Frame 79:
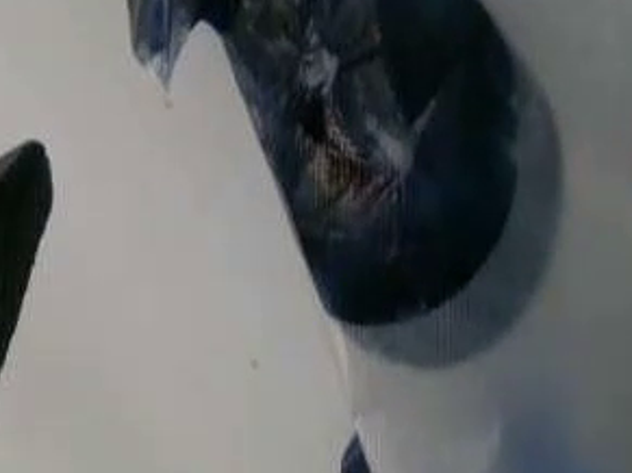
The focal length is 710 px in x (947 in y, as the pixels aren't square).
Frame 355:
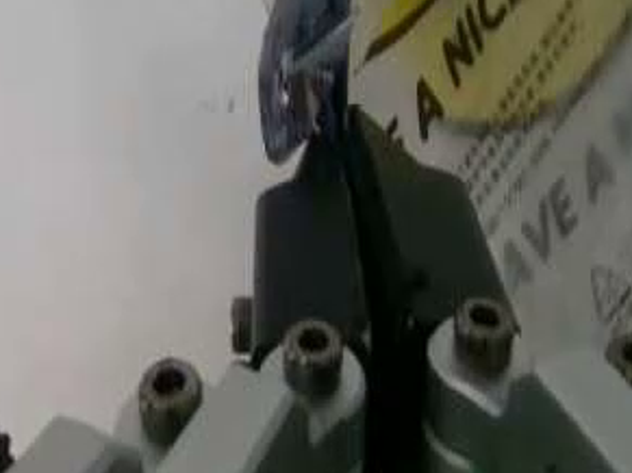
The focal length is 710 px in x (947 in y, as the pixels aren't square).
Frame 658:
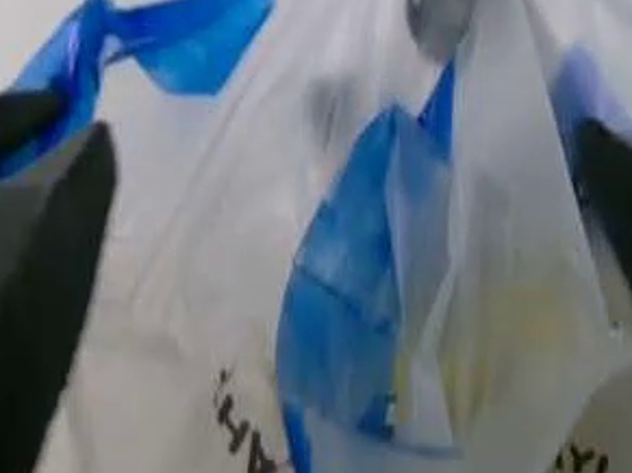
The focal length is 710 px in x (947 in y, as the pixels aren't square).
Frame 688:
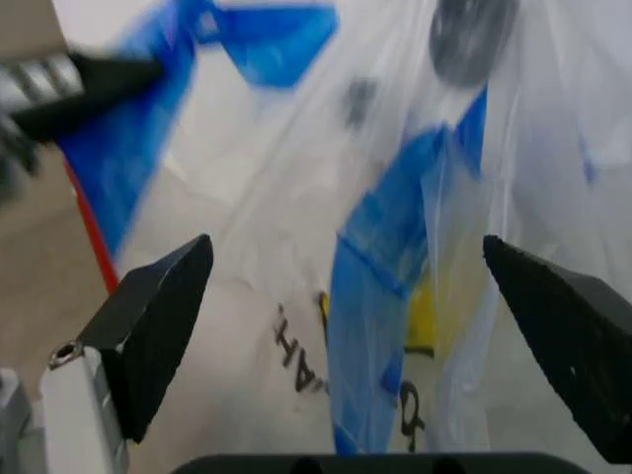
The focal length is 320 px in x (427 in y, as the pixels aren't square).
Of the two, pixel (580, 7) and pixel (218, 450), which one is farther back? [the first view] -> pixel (218, 450)
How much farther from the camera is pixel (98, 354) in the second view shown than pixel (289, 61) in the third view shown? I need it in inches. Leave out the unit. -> 9.2
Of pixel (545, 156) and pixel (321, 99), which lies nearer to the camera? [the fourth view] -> pixel (545, 156)
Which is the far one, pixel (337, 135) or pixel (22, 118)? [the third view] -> pixel (337, 135)
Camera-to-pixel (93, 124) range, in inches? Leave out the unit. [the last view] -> 5.7
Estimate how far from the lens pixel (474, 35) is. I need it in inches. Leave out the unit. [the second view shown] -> 14.4
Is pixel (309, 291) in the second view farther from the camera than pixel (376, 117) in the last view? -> No
